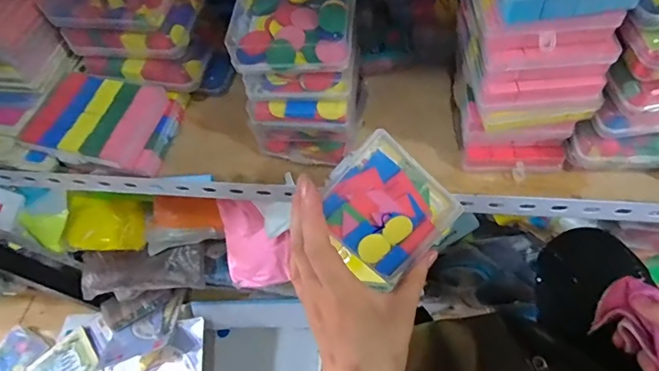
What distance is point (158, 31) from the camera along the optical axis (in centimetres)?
40.9

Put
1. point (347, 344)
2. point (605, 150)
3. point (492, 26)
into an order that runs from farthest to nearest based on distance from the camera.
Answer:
point (605, 150), point (347, 344), point (492, 26)

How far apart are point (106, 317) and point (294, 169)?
671 millimetres

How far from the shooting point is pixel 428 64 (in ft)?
1.436

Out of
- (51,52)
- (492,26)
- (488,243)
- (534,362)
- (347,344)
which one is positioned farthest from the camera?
(488,243)

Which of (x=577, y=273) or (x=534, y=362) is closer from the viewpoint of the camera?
(x=534, y=362)

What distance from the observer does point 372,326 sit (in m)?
0.308

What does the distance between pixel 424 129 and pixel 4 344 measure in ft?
3.132

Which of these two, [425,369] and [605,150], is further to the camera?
[425,369]

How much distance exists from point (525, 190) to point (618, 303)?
0.134 m

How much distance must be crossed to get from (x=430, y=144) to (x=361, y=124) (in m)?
0.069

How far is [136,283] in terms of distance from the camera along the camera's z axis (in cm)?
73.1

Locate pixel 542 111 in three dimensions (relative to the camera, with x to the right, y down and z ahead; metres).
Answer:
(0.158, -0.055, 0.310)

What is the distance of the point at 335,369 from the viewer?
1.026ft

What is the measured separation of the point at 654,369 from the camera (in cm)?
34.2

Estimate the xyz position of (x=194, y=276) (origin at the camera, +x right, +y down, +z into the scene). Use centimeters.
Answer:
(-21.8, 14.7, 74.9)

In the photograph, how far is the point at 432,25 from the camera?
1.396 feet

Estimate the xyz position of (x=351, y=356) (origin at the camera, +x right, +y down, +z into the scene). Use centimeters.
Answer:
(1.6, 11.5, 30.3)

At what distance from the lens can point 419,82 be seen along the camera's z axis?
1.438 feet

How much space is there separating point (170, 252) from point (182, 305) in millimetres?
166

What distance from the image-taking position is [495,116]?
31.4 centimetres

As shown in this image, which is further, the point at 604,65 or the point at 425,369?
the point at 425,369

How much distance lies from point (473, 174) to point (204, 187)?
24.1 cm
